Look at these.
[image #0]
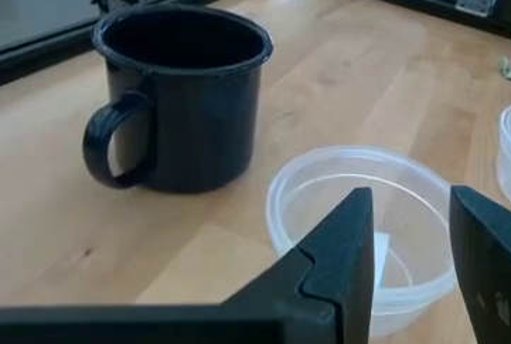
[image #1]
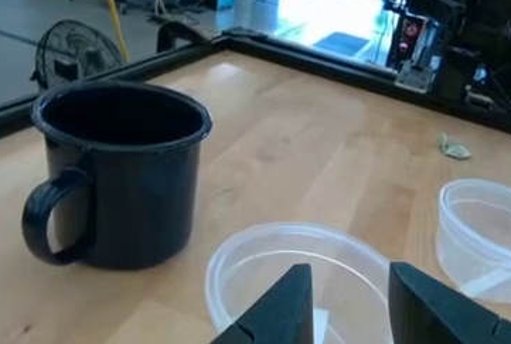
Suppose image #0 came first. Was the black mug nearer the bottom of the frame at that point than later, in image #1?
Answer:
No.
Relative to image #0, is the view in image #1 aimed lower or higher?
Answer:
Higher.
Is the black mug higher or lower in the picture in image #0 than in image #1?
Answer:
Higher.
